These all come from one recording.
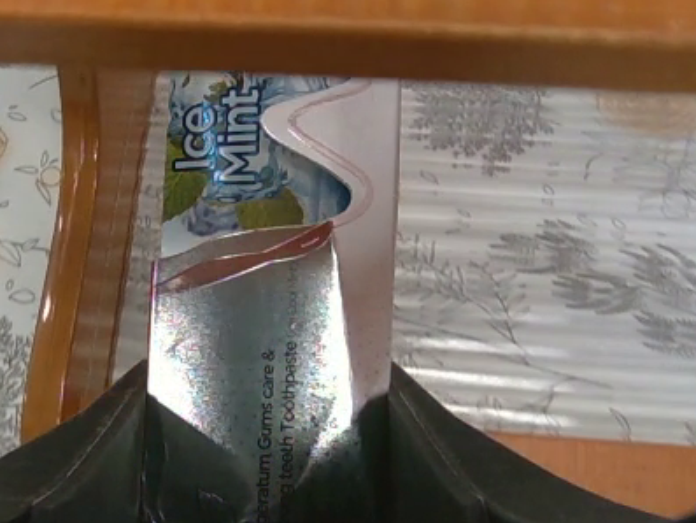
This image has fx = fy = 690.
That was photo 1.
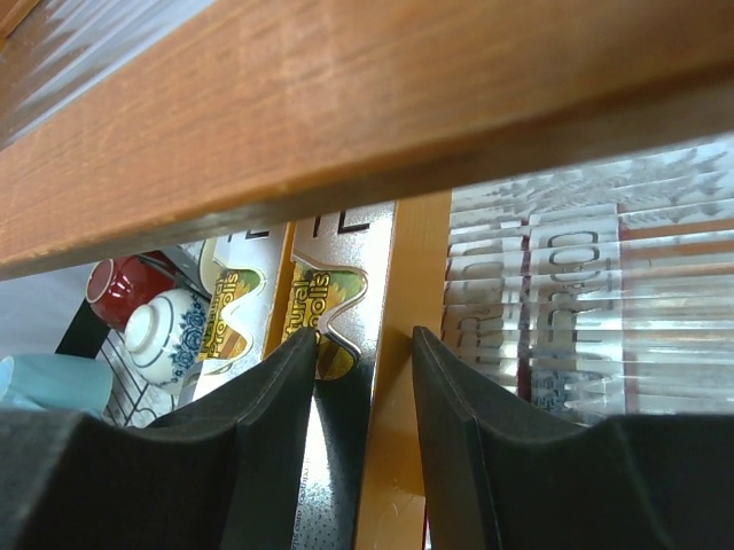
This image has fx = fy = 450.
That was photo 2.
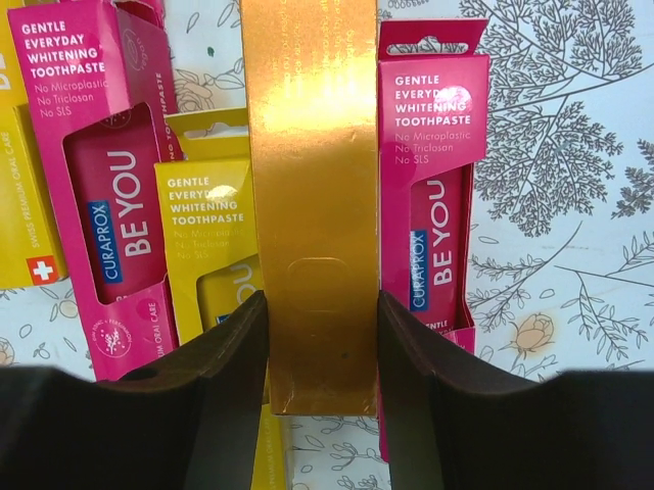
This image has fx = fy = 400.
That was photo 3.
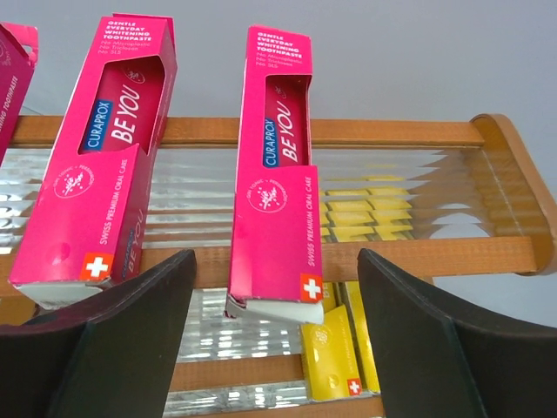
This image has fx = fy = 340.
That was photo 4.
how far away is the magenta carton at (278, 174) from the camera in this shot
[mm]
147 millimetres
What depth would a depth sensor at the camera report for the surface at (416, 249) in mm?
179 millimetres
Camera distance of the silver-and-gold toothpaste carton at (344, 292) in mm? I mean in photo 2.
147 millimetres
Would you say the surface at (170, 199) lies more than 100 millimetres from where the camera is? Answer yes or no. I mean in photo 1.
yes
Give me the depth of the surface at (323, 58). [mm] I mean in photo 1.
71 millimetres
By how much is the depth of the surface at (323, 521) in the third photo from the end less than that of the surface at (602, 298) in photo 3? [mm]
59 millimetres
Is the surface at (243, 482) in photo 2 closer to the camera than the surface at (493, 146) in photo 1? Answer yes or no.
yes
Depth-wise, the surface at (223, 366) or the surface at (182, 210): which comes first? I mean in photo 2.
the surface at (182, 210)
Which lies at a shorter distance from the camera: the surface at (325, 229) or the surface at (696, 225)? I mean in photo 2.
the surface at (325, 229)
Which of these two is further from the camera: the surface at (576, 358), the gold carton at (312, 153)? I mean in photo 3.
the surface at (576, 358)
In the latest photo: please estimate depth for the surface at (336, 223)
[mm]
291 millimetres
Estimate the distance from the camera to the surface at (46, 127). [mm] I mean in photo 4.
191 millimetres
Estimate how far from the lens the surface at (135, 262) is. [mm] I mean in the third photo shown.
153 millimetres
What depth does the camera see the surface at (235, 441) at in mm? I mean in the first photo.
117 millimetres
